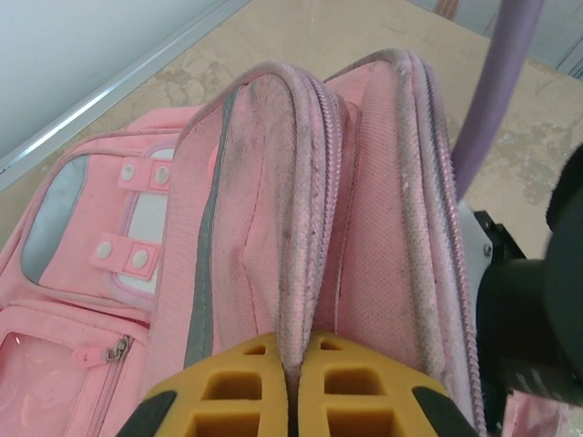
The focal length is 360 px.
Work out how far point (322, 391) is from the camera's viewpoint. I need it in m. A rough figure will do.
=> Around 0.06 m.
What distance is there between point (547, 381) and point (409, 391) in m? A rough figure will do.
=> Around 0.10 m.
From the camera, how far is point (409, 391) in m? A rough figure will do.
=> Around 0.06 m.
What's the range from the camera to point (467, 322) in m? A rough figure will do.
=> Around 0.08 m.
Depth check: is point (547, 381) in front of point (428, 212) from the camera's point of view? (yes/no)
=> No.
How long would a straight line from point (428, 212) to point (25, 37) be in m? A rough figure will do.
=> Around 0.49 m.
Estimate depth: point (25, 37). I need it in m. A rough figure will do.
=> Around 0.39 m.
